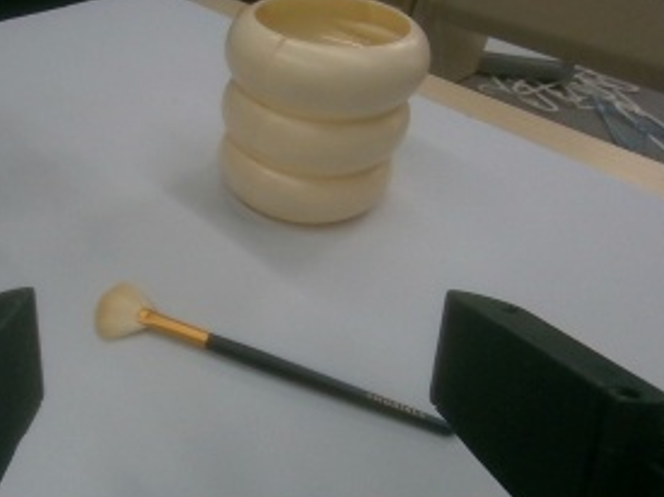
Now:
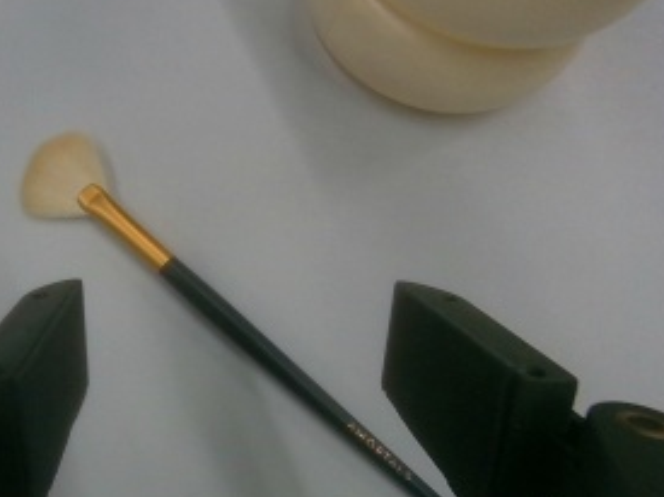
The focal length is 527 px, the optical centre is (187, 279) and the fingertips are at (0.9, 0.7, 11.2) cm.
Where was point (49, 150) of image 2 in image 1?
[109, 296]
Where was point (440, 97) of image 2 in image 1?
[330, 210]
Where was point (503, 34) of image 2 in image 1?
[346, 163]
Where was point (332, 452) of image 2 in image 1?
[353, 417]
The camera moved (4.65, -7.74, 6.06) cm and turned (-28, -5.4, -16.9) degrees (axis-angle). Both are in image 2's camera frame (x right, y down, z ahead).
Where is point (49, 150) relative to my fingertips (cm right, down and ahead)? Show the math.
Match in image 1: (109, 296)
Lens distortion: small
Corrected for the turn = (109, 296) rotated by (28, 5.4, 16.9) degrees = (193, 6)
Disparity in x = 193 − 49 = 144 px
Pixels from centre = 193 − 187 = 6 px
Depth = (focal length × move right − pixels from centre × move ahead) / disparity = (527 × 4.65 − 6 × 6.06) / 144 = (2450.55 − 36.36) / 144 = 2414.19 / 144 = 16.8 cm
Right of the camera = (x − centre x) × depth / focal length = (49 − 187) × 16.8 / 527 = -4.4 cm
Down from the camera = (y − centre y) × depth / focal length = (150 − 279) × 16.8 / 527 = -4.1 cm
From the fingertips = (right, down, depth) − fingertips = (-4.4, -4.1, 16.8) − (0.9, 0.7, 11.2) = (-5.3, -4.8, 5.6) cm
Is that point where the fingertips would close? no
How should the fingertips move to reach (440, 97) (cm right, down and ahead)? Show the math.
Match in image 1: (330, 210)
Lens distortion: small
Corrected for the turn = (330, 210) rotated by (28, 5.4, 16.9) degrees = (480, -30)
Disparity in y = -30 − 97 = -127 px
Pixels from centre = -30 − 279 = -309 px
Depth = (focal length × move down − pixels from centre × move ahead) / disparity = (527 × (-7.74) − (-309) × 6.06) / (-127) = (-4078.98 − (-1872.54)) / (-127) = -2206.44 / (-127) = 17.4 cm
Right of the camera = (x − centre x) × depth / focal length = (440 − 187) × 17.4 / 527 = 8.4 cm
Down from the camera = (y − centre y) × depth / focal length = (97 − 279) × 17.4 / 527 = -6.0 cm
From the fingertips = (right, down, depth) − fingertips = (8.4, -6.0, 17.4) − (0.9, 0.7, 11.2) = (7.5, -6.7, 6.2) cm
Is that point where the fingertips would close? no
